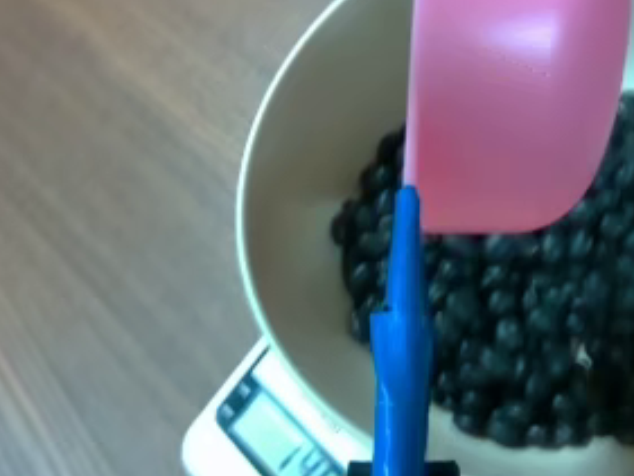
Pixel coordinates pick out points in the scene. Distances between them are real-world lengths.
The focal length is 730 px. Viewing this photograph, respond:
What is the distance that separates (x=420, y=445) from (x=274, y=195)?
5.66 inches

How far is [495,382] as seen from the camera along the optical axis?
205 millimetres

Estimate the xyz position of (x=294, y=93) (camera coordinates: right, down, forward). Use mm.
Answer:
(-6, -43, 222)

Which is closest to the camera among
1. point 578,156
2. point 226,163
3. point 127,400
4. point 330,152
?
point 578,156

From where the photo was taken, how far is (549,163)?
11.5 cm

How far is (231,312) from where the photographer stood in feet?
1.05

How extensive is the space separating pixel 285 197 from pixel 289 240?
0.01m

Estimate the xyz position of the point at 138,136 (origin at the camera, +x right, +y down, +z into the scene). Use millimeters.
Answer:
(-89, -51, 385)

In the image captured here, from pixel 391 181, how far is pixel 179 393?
0.14 meters

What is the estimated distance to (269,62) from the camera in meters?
0.37

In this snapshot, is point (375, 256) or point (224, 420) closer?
point (375, 256)

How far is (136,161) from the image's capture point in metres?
0.38

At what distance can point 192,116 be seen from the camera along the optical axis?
37.6 centimetres

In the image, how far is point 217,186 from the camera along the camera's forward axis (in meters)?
0.35

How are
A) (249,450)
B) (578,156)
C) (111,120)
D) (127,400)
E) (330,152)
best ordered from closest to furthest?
(578,156), (330,152), (249,450), (127,400), (111,120)

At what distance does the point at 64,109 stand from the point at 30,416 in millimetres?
168

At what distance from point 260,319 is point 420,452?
0.11m

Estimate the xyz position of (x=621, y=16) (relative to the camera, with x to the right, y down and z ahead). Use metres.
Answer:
(0.047, -0.034, 0.110)

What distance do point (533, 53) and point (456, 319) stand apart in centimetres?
11.8

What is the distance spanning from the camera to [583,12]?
4.14 inches

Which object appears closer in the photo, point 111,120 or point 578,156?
point 578,156

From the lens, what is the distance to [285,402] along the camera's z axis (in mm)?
268
